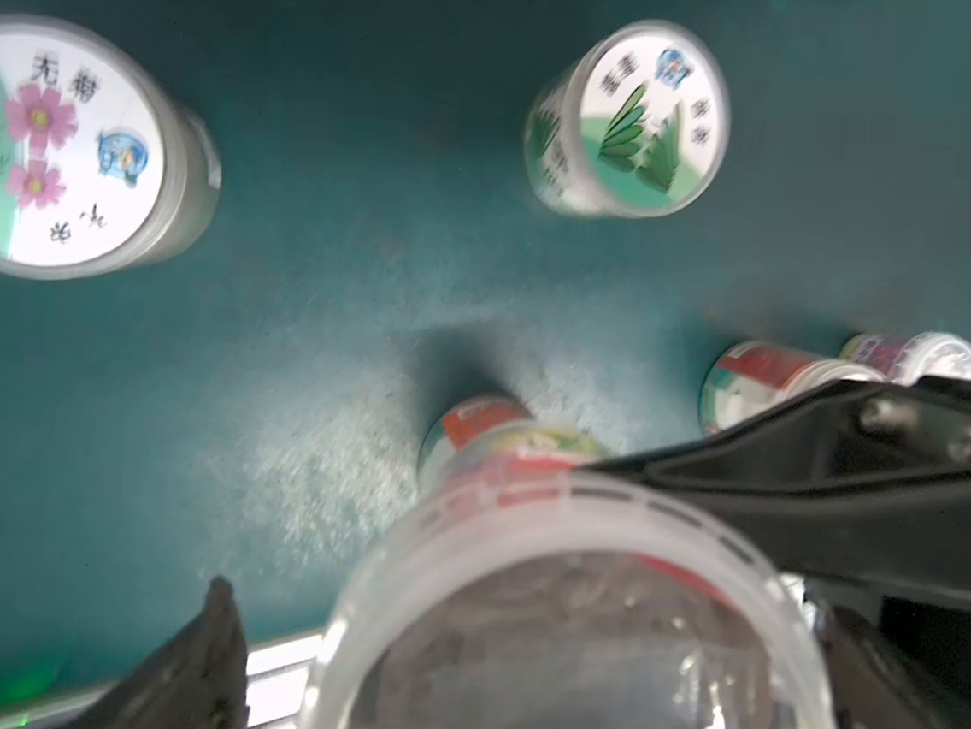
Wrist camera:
jaw tips to the container at (60, 170) forward along the approach axis ... 14 centimetres
the container at (60, 170) offset left or right of the jaws ... left 17 centimetres
Up/down (gripper camera) from the gripper axis to the container at (60, 170) ... up
